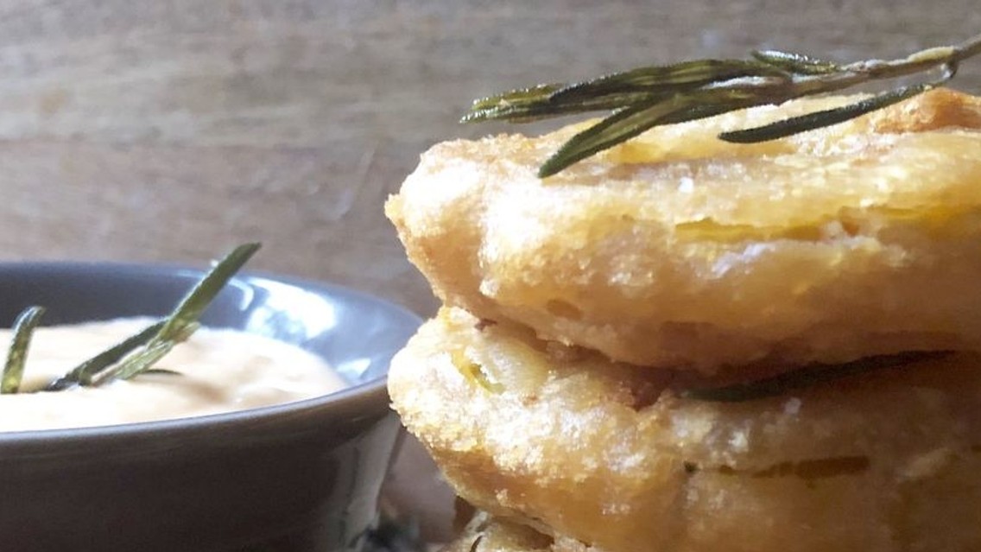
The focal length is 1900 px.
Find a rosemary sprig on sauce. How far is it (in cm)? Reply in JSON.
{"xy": [157, 333], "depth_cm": 21.2}
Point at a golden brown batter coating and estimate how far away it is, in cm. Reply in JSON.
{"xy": [763, 460], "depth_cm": 15.5}
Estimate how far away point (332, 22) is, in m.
0.285
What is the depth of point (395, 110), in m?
0.287
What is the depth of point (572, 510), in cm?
16.1
